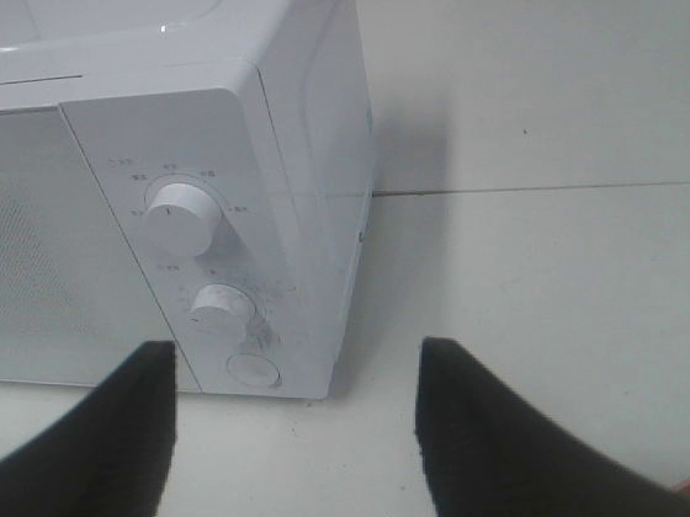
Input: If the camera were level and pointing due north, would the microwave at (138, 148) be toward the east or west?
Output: west
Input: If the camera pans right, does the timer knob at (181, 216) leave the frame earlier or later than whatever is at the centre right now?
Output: earlier
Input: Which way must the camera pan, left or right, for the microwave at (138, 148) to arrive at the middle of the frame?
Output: left
